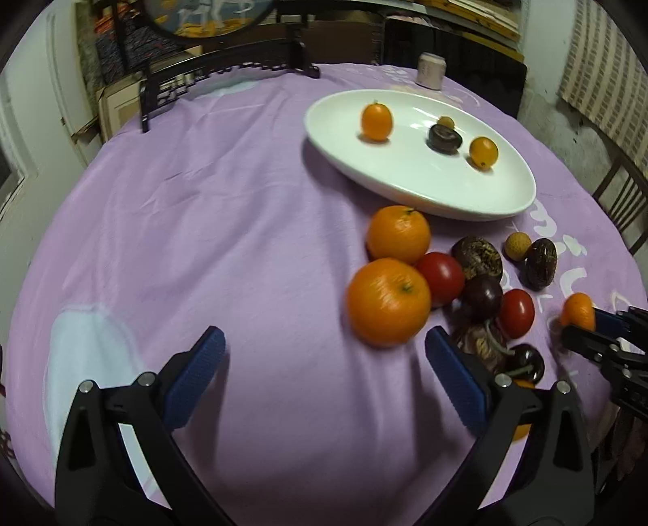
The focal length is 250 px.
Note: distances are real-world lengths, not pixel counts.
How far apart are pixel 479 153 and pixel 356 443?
28.2 cm

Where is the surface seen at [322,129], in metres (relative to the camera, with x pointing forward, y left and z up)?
(0.224, 0.001, 0.127)

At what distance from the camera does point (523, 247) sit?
0.150 m

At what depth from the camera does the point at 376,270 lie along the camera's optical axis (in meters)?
0.119

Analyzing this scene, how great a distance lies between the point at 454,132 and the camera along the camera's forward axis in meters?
0.230

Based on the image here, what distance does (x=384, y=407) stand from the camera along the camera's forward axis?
0.345ft

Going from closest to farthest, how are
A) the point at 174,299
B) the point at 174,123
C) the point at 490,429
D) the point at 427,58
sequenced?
the point at 490,429 → the point at 174,299 → the point at 174,123 → the point at 427,58

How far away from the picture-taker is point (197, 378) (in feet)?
0.262

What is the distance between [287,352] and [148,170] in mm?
264

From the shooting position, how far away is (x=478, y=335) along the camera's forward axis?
0.112m

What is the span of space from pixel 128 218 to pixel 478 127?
16.91 inches

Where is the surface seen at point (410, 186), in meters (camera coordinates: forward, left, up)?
(0.199, -0.075, 0.061)

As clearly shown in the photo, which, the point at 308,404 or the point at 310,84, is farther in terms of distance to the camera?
the point at 310,84

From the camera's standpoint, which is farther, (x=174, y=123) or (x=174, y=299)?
(x=174, y=123)

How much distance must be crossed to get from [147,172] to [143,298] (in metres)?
0.178

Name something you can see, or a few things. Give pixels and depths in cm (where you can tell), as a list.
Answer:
- large orange (388, 302): 11.0 cm
- white oval plate (506, 198): 19.5 cm
- chair (619, 194)

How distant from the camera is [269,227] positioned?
0.561 feet

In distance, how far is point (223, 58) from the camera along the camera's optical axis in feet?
1.173
